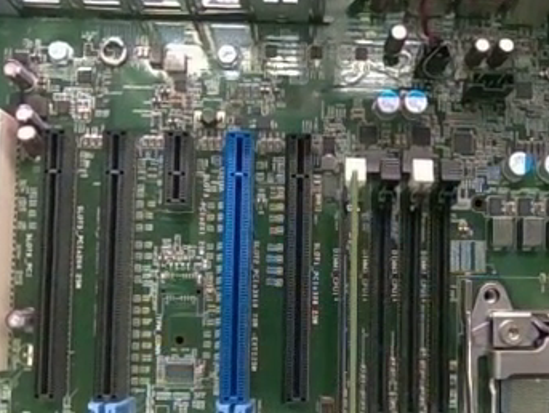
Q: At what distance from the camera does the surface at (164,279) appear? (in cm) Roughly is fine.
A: 22 centimetres
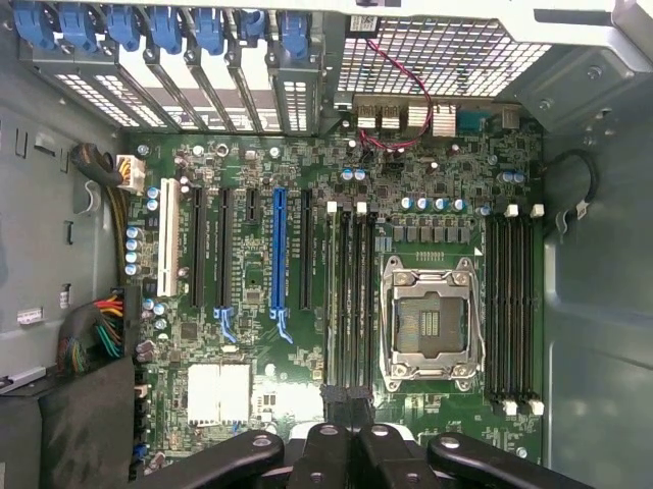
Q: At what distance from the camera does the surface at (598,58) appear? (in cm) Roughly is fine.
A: 20 centimetres
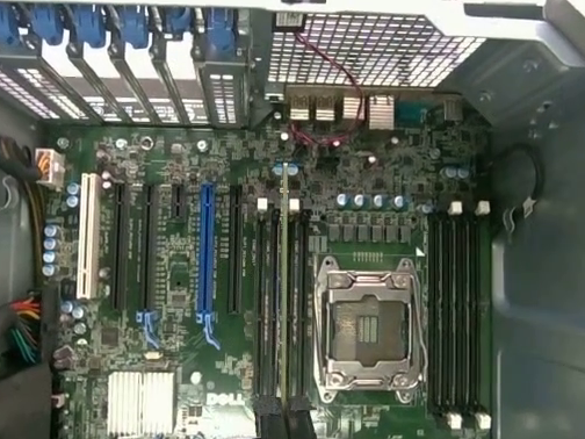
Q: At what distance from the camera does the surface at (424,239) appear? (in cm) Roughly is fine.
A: 34 centimetres
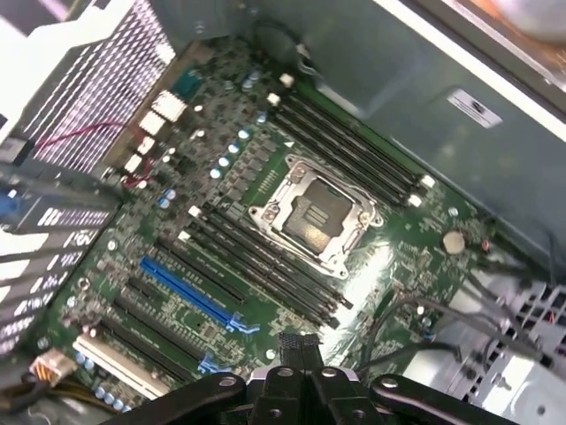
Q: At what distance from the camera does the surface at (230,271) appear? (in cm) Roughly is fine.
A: 30 centimetres
